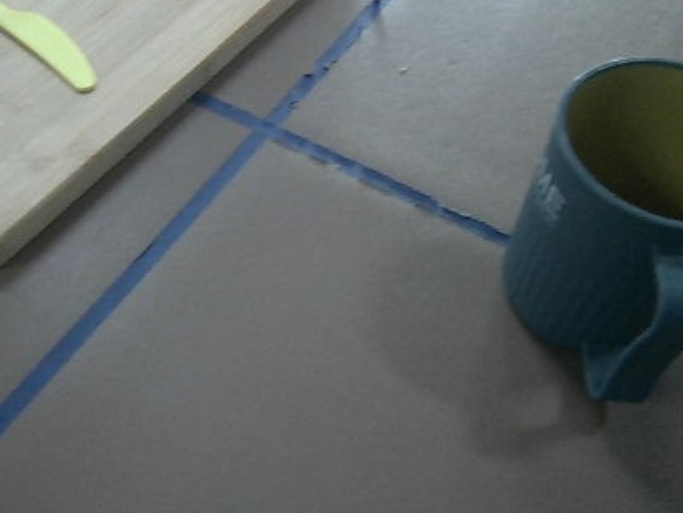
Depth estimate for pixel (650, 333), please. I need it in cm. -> Around 26.7 centimetres.
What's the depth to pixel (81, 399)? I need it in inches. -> I'd estimate 12.2 inches.
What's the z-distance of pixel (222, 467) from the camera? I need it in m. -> Close to 0.298 metres.
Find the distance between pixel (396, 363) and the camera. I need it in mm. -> Maybe 331 millimetres.
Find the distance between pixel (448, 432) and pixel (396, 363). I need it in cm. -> My estimate is 3.6 centimetres.
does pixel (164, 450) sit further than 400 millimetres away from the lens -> Nope
